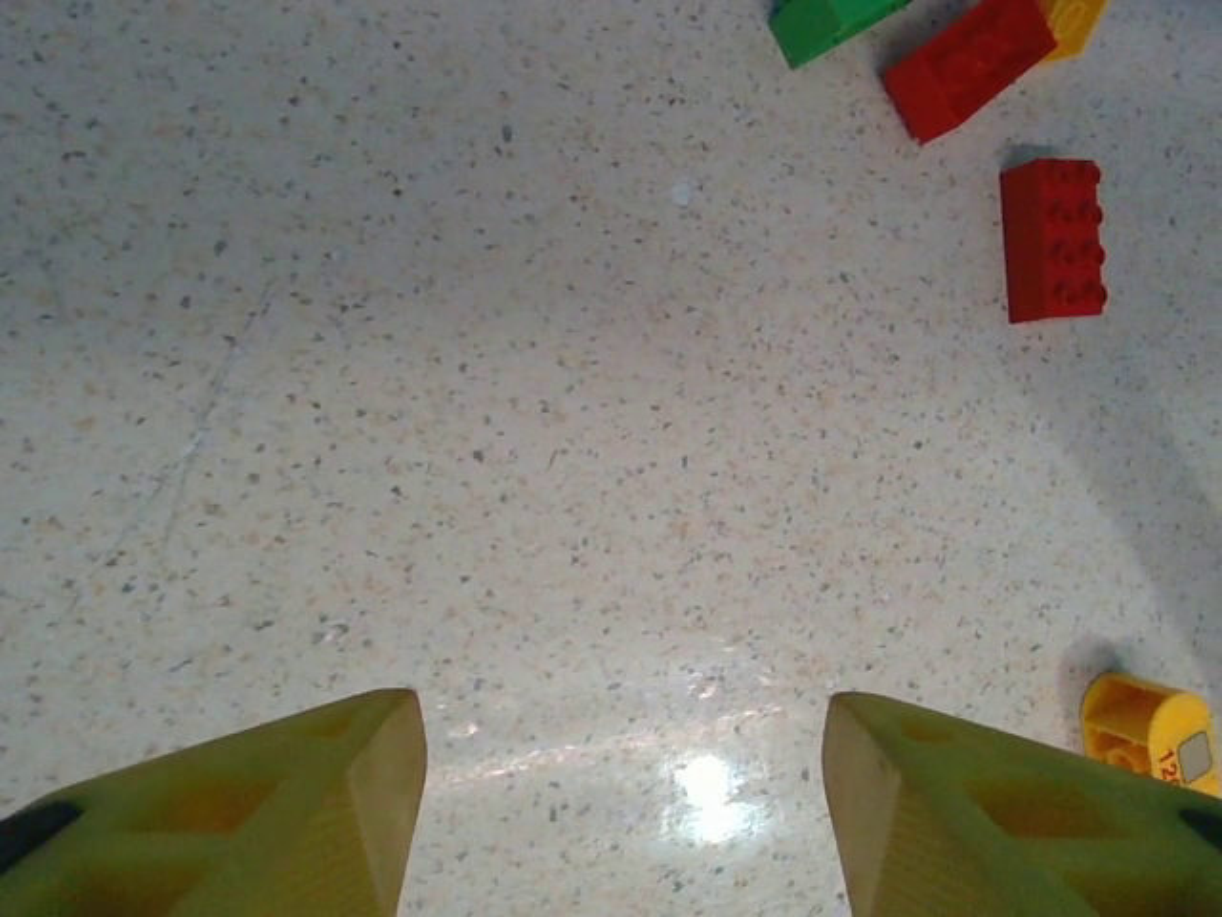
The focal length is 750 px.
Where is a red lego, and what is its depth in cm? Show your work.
Location: (1051, 199)
Edge pixels: (1049, 159), (1057, 315)
Span in pixels = √((1057 − 1049)² + (315 − 159)²) = 156 px
Real span ≈ 6.2 cm
Distance = focal length × real span ÷ span in pixels = 750 × 6.2 ÷ 156 = 29.8 cm
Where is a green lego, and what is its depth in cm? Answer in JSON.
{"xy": [808, 27], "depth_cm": 26.0}
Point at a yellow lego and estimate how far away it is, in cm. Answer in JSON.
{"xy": [1142, 726], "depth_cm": 30.7}
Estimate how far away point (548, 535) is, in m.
0.249
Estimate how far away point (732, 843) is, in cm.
27.4
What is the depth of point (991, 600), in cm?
31.4
